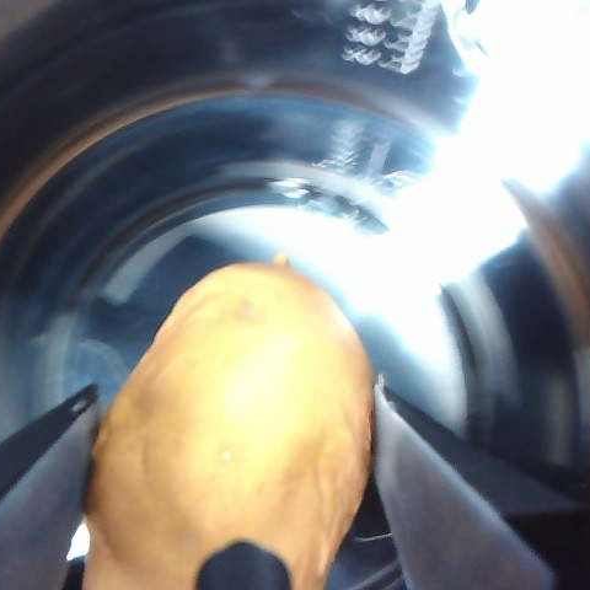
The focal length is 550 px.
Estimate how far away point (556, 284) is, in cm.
14.9
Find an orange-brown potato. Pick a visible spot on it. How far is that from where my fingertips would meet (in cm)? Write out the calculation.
Where the fingertips would meet: pixel (234, 400), depth ≈ 13.4 cm
Orange-brown potato: pixel (234, 436), depth ≈ 10.3 cm
Forward = object depth - fingertip depth = 10.3 - 13.4 = -3.1 cm
Right of the fingertips ≈ 0.0 cm
Down from the fingertips ≈ 0.1 cm
Distance = √(forward² + right² + down²) = √((-3.1)² + 0.0² + 0.1²) = 3.1 cm
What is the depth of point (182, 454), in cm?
10.4
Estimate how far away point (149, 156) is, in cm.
17.0
